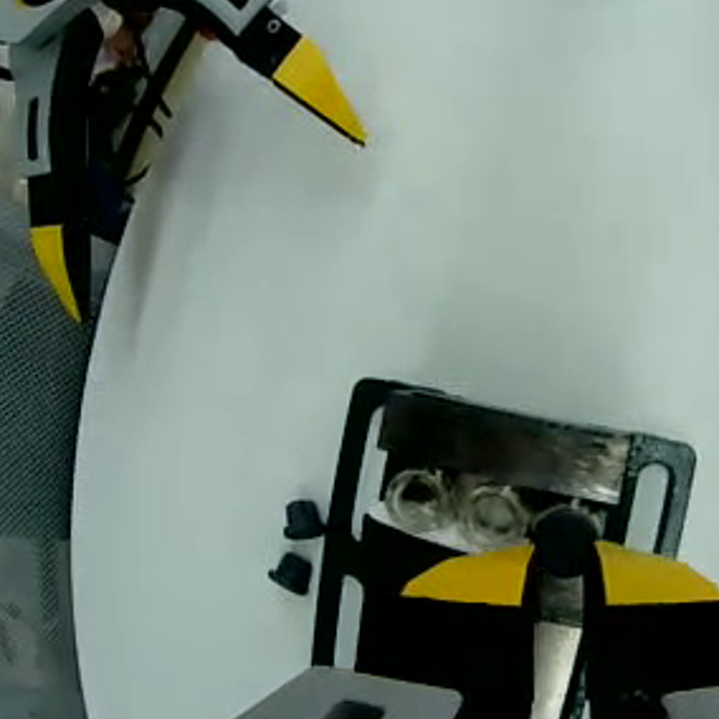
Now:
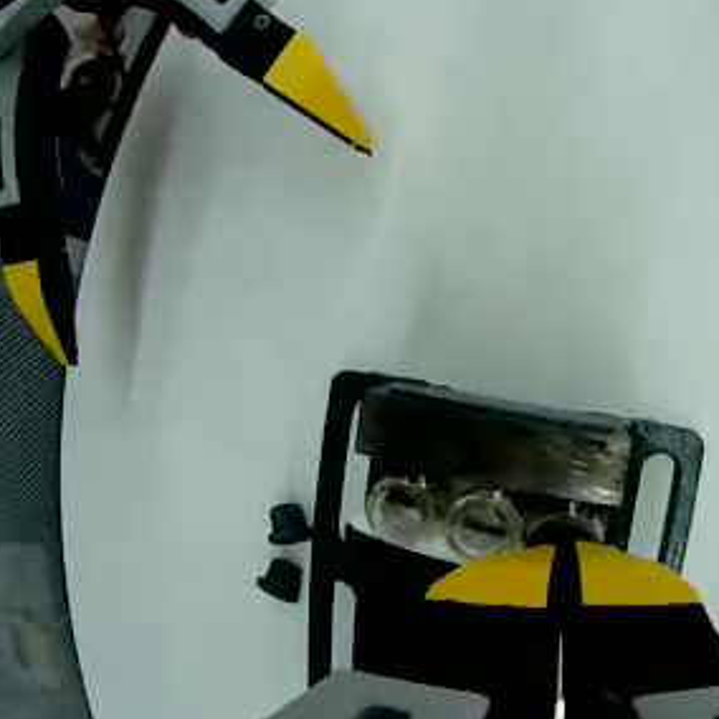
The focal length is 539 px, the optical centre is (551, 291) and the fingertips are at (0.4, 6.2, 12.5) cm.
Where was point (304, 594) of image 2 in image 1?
[313, 587]
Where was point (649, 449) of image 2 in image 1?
[645, 460]
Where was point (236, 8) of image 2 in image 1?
[252, 13]
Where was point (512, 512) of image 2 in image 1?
[519, 507]
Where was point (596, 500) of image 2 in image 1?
[596, 497]
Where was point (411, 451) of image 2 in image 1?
[427, 449]
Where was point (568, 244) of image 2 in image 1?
[573, 265]
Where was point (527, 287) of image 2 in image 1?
[535, 305]
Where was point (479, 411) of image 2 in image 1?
[490, 413]
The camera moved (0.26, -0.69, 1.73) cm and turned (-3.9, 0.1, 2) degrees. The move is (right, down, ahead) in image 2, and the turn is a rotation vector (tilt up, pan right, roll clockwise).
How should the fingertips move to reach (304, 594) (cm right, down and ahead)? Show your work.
In image 1: (313, 587)
Lens distortion: large, but it mostly cancels out here
With the camera's turn undone = (313, 587) rotated by (3.9, -0.1, -2) degrees = (330, 549)
Shift in y = 549 - 594 = -45 px
Pixels from centre = 549 - 291 = 258 px
Depth = (focal length · move down - pixels from centre · move ahead) / shift = (539 · (-0.69) - 258 · 1.73) / (-45) = (-371.91 - 446.34) / (-45) = -818.25 / (-45) = 18.2 cm
Right of the camera ≈ -10.4 cm
Down from the camera ≈ 12.7 cm
From the fingertips = (right, down, depth) - fingertips = (-10.4, 12.7, 18.2) - (0.4, 6.2, 12.5) = (-10.8, 6.5, 5.7) cm
If I closed now, would that point be between the fingertips? no
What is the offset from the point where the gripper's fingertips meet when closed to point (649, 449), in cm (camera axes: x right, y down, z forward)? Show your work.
In image 1: (645, 460)
Lens distortion: small
With the camera's turn undone = (645, 460) rotated by (3.9, -0.1, -2) degrees = (647, 417)
Shift in y = 417 - 449 = -32 px
Pixels from centre = 417 - 291 = 126 px
Depth = (focal length · move down - pixels from centre · move ahead) / shift = (539 · (-0.69) - 126 · 1.73) / (-32) = (-371.91 - 217.98) / (-32) = -589.89 / (-32) = 18.4 cm
Right of the camera ≈ 3.5 cm
Down from the camera ≈ 5.6 cm
From the fingertips = (right, down, depth) - fingertips = (3.5, 5.6, 18.4) - (0.4, 6.2, 12.5) = (3.1, -0.6, 5.9) cm
If I closed now, would that point be between the fingertips? no
